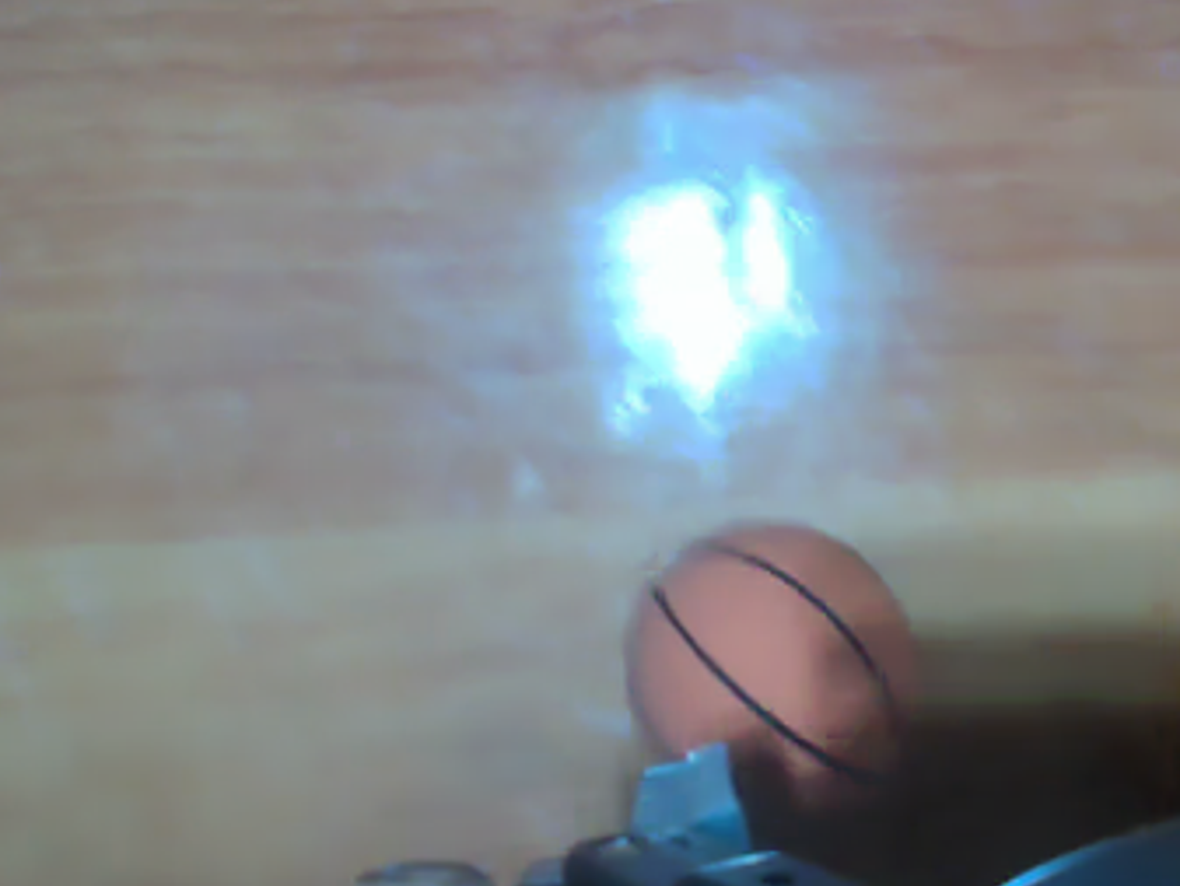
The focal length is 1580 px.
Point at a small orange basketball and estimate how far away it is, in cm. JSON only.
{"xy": [772, 642], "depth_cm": 36.4}
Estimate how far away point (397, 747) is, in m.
0.368
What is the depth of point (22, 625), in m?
0.373
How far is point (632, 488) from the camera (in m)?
0.368
